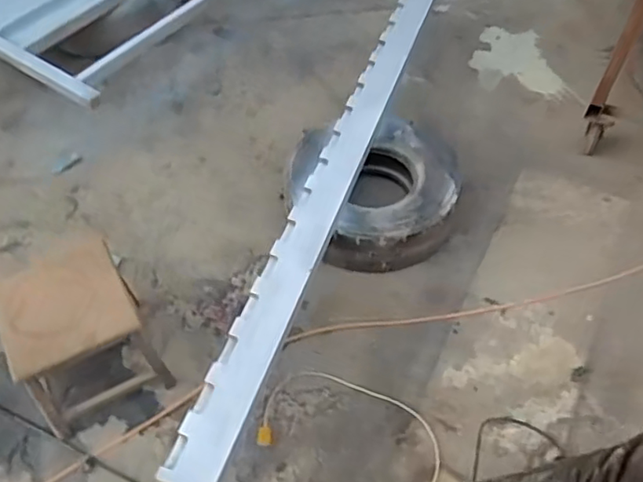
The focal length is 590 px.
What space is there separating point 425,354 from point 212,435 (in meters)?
0.588

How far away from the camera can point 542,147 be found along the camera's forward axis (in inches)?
78.79

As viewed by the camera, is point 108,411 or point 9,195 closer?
point 108,411

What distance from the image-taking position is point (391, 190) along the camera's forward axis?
1779 mm

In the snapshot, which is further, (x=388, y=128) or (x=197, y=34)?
(x=197, y=34)

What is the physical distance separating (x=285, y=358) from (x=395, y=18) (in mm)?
1228

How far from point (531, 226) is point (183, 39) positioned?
1456 millimetres

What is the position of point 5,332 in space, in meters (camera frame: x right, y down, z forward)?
(-0.658, 0.191, 1.199)

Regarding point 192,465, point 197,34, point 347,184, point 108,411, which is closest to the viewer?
point 192,465

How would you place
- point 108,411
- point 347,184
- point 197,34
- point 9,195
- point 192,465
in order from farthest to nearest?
point 197,34 → point 9,195 → point 347,184 → point 108,411 → point 192,465

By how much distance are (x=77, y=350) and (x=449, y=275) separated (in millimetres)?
969

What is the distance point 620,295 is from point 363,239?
0.674m

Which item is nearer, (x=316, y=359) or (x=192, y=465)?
(x=192, y=465)

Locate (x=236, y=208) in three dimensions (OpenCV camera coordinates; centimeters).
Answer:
(-25.6, -9.8, 177.6)

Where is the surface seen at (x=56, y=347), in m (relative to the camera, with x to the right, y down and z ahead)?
(-0.547, 0.219, 1.190)

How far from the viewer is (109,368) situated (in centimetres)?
143.6

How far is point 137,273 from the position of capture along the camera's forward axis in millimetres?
1626

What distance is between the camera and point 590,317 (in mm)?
1527

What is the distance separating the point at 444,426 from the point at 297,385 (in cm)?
36.2

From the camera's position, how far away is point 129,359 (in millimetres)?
1470

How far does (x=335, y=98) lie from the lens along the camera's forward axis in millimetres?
2098

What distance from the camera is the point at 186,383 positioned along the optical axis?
144.0 cm

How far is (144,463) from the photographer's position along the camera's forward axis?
133.3 cm
